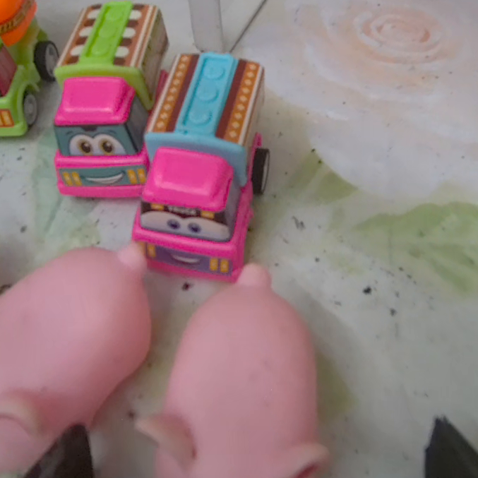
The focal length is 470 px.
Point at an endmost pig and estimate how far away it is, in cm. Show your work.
Location: (238, 428)
Edges: (168, 385), (324, 467)
Size in the image = sqrt((324 - 168)^2 + (467 - 385)^2) = 176 px
Actual size: about 3.1 cm
Distance = focal length * actual size / size in the image = 470 * 3.1 / 176 = 8.3 cm
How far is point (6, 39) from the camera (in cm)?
14.8
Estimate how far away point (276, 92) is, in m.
0.170
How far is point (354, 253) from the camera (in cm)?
13.1
